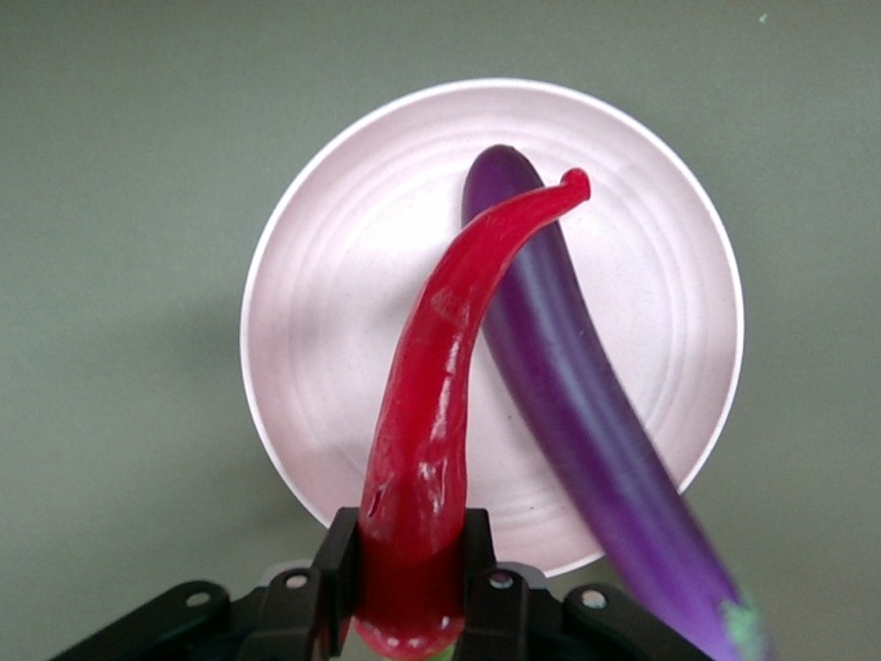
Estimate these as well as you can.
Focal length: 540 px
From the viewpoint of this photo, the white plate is 211 mm away.
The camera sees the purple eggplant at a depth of 176 mm.
